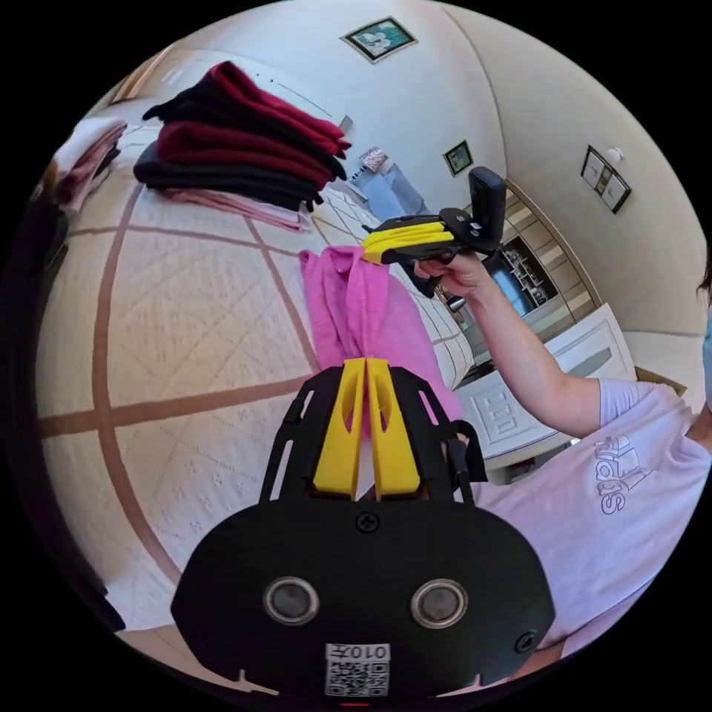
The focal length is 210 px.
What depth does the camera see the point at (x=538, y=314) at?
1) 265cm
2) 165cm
1) 265cm
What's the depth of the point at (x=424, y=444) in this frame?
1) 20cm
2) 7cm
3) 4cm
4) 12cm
2) 7cm
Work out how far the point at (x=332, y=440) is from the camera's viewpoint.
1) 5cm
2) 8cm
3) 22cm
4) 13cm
2) 8cm
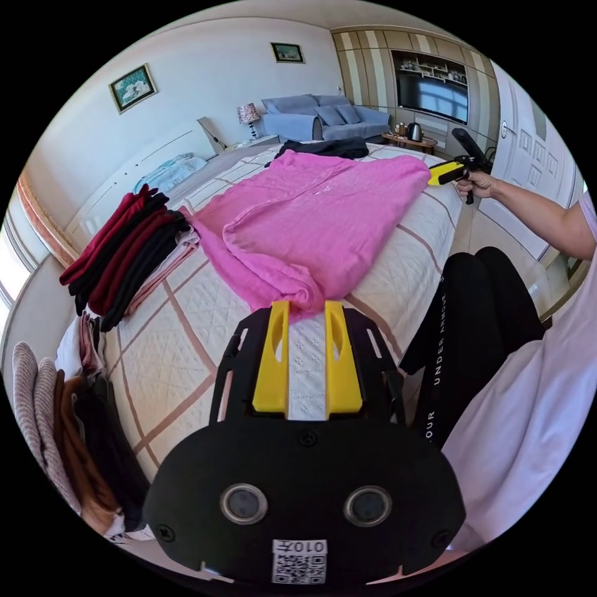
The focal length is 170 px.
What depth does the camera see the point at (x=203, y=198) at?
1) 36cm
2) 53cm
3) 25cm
2) 53cm
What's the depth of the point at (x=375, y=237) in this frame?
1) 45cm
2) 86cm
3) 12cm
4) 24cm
4) 24cm
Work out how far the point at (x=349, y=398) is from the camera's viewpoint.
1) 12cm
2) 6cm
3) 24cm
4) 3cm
2) 6cm
